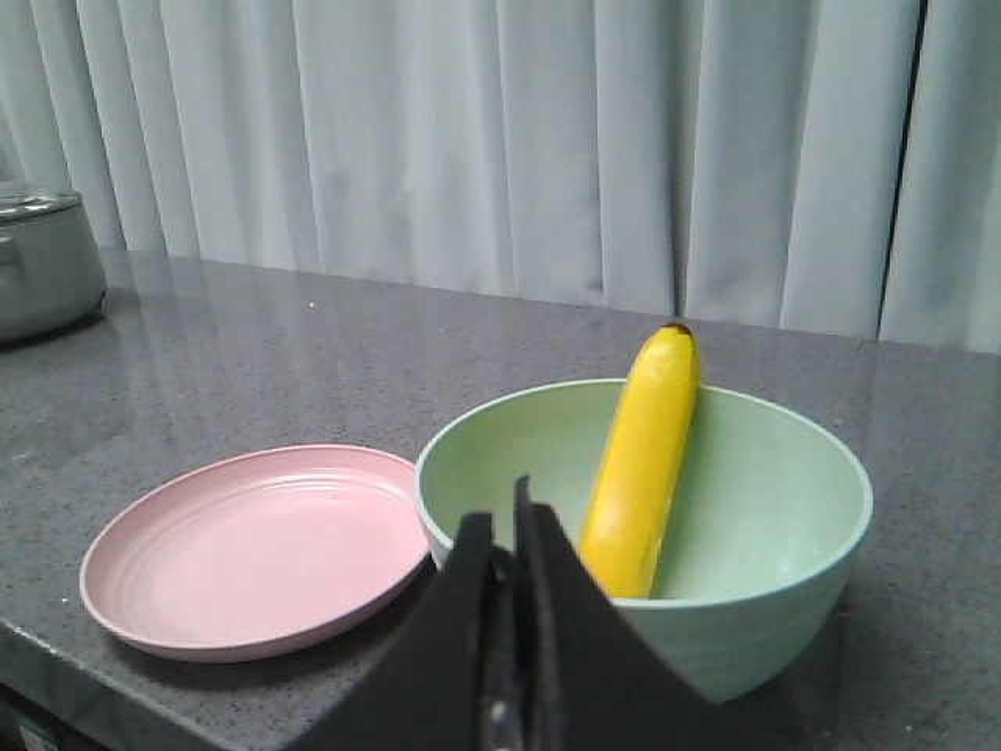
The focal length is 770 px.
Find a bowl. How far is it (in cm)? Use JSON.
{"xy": [773, 499], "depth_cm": 39.6}
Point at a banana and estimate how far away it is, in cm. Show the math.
Position in the image: (645, 449)
Edges: (606, 450), (678, 468)
Size in the image = √((678 − 606)² + (468 − 450)²) = 74 px
Actual size ≈ 3.8 cm
Depth = focal length × actual size / size in the image = 770 × 3.8 / 74 = 39.5 cm
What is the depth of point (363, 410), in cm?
66.3
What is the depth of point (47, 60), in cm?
125.8
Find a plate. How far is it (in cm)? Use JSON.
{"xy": [261, 554], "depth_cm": 46.4}
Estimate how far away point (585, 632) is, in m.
0.08
